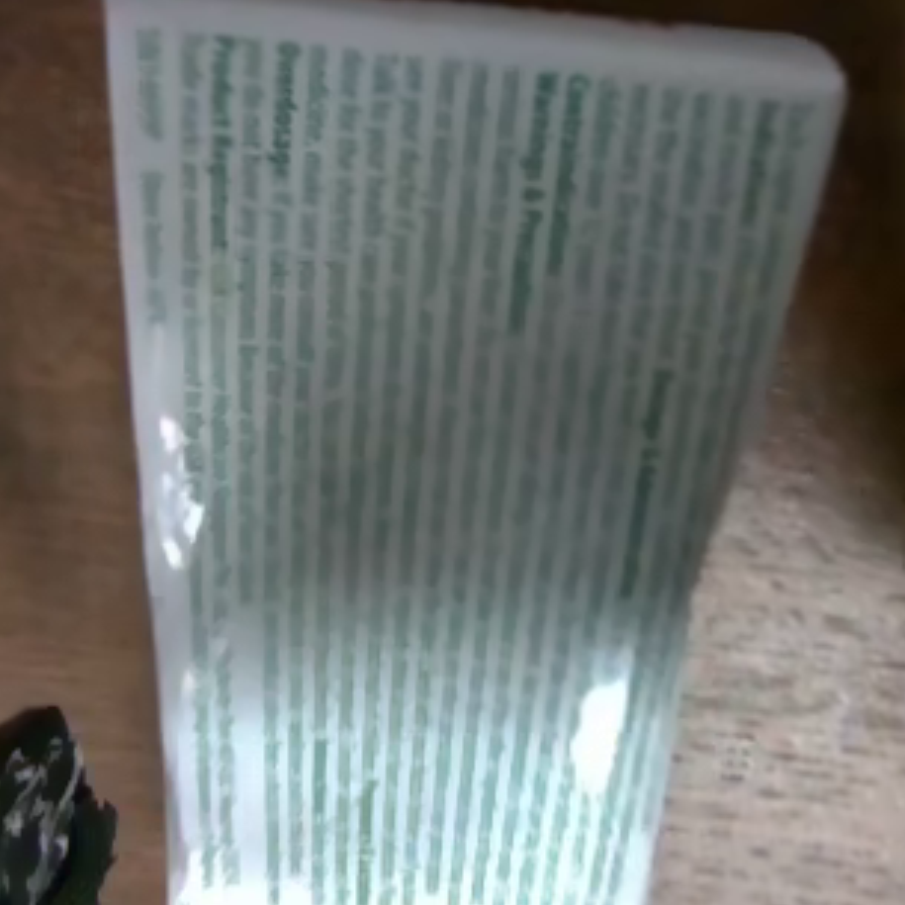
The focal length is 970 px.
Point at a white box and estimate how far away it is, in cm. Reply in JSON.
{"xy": [461, 473], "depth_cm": 7.4}
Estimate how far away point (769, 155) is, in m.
0.065
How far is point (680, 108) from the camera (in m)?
0.064
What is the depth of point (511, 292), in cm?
6.8
